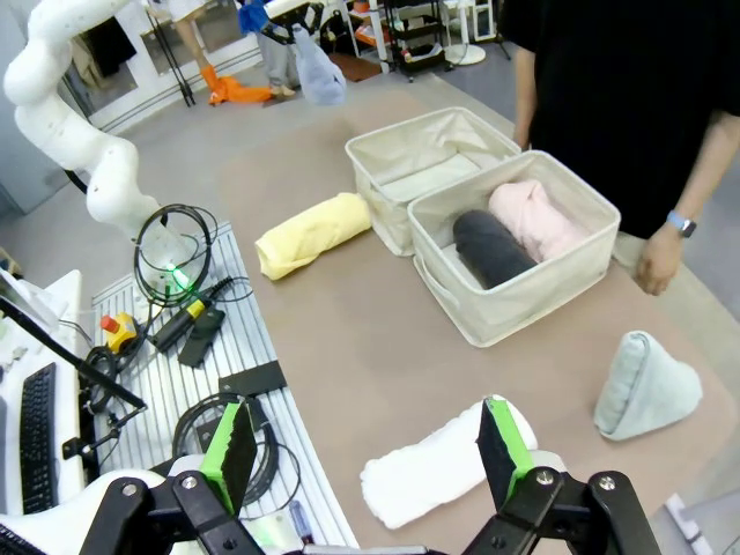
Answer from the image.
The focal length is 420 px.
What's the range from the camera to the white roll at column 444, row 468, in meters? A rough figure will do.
approx. 0.46 m
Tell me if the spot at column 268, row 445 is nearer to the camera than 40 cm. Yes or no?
no
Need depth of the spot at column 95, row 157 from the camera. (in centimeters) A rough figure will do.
approx. 70 cm
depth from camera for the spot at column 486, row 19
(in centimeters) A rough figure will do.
approx. 306 cm
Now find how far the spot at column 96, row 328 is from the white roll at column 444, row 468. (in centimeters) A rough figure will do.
approx. 103 cm
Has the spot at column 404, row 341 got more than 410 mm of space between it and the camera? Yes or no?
yes
